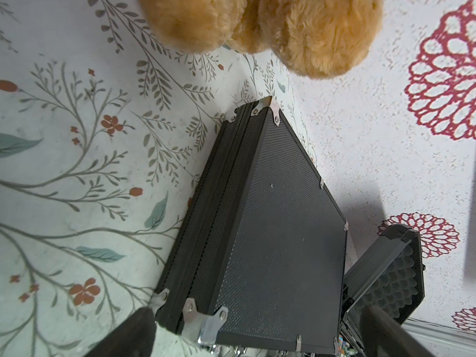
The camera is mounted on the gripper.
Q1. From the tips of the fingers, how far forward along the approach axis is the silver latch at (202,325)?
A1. 21 mm.

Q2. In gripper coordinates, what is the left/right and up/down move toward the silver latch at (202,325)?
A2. Left 36 mm, down 37 mm.

